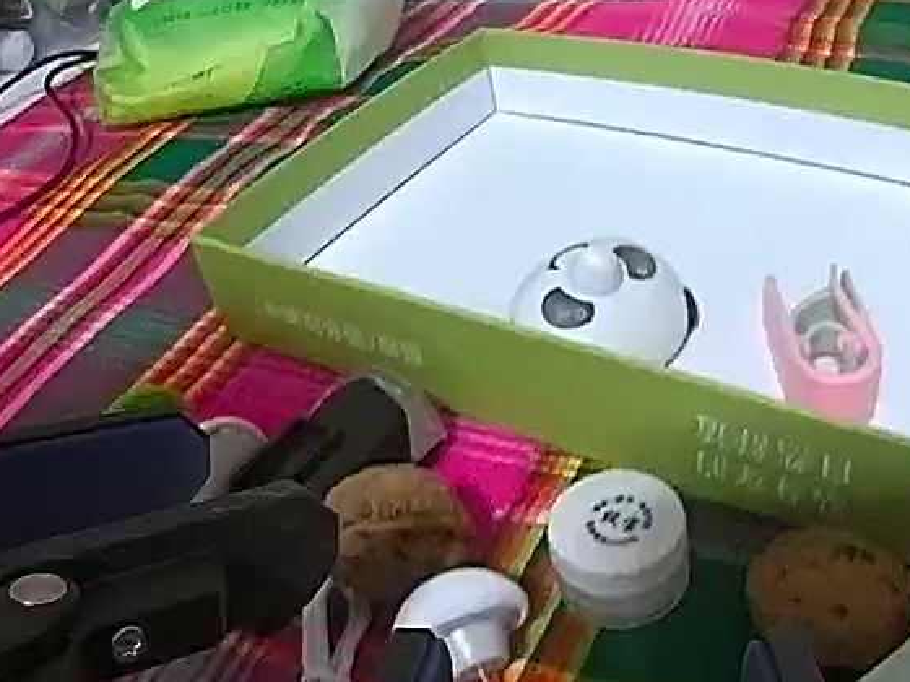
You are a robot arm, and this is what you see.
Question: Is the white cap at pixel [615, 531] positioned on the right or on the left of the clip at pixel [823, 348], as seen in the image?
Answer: Left.

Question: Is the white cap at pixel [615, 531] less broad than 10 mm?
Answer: No.

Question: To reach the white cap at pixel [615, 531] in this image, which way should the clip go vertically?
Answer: Down.

